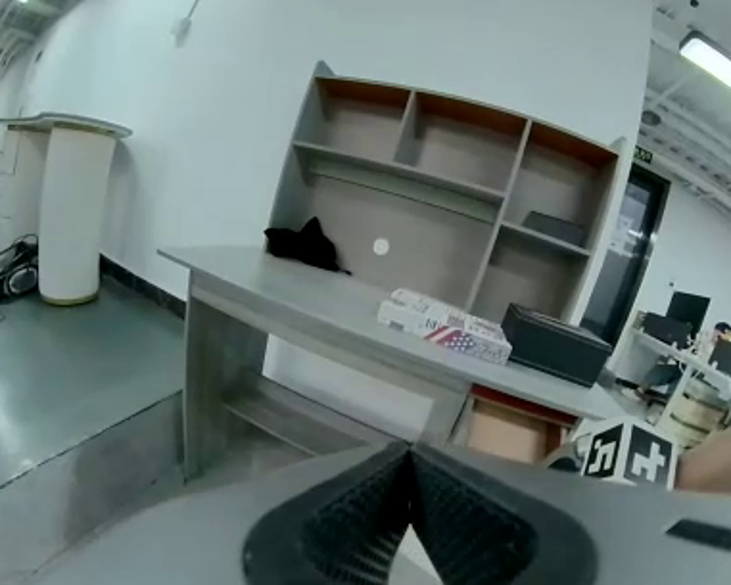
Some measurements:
- proximity winner the spot at (614, 144) vs the spot at (614, 206): The spot at (614, 144)
- the spot at (542, 129) vs the spot at (298, 52) closest: The spot at (542, 129)
- line length the spot at (542, 129) to the spot at (626, 73): 44 centimeters
- the spot at (279, 64) depth: 93 centimeters
